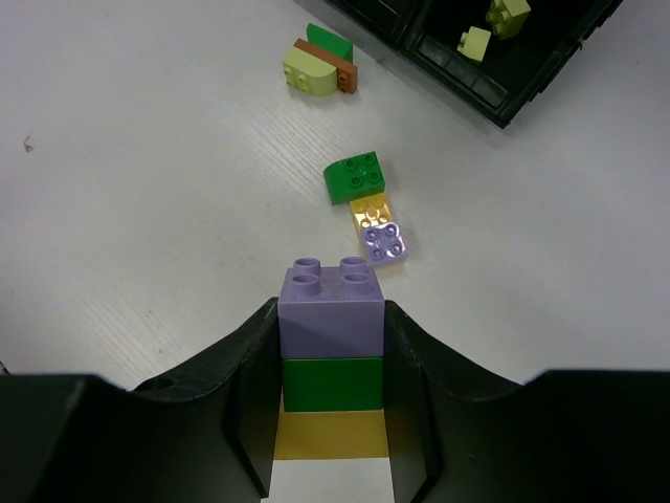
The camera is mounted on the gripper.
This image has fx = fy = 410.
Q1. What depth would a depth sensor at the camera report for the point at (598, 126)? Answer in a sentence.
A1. Relative to the camera, the point at (598, 126) sits at a depth of 37.5 cm.

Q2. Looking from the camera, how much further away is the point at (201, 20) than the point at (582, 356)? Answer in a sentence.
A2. The depth of the point at (201, 20) exceeds that of the point at (582, 356) by 9.5 cm.

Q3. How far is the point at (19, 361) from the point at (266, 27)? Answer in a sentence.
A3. The point at (19, 361) and the point at (266, 27) sit about 38.7 cm from each other.

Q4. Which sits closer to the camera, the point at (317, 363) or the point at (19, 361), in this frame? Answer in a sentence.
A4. Between the point at (19, 361) and the point at (317, 363), the nearer to the camera turns out to be the point at (317, 363).

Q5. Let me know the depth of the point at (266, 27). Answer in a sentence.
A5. The camera is separated from the point at (266, 27) by 41.8 cm.

